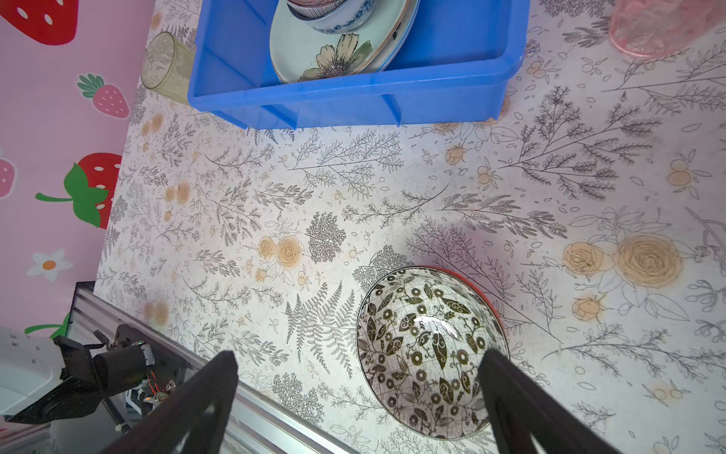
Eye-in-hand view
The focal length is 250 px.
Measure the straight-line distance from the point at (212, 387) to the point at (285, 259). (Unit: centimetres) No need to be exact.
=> 28 centimetres
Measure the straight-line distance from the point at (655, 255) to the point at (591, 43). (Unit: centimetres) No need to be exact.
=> 18 centimetres
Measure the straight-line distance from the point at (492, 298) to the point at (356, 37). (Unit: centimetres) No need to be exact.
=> 30 centimetres
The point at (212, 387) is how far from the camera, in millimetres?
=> 80 millimetres
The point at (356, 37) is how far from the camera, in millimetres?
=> 296 millimetres
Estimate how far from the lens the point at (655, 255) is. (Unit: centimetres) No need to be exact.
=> 20 centimetres
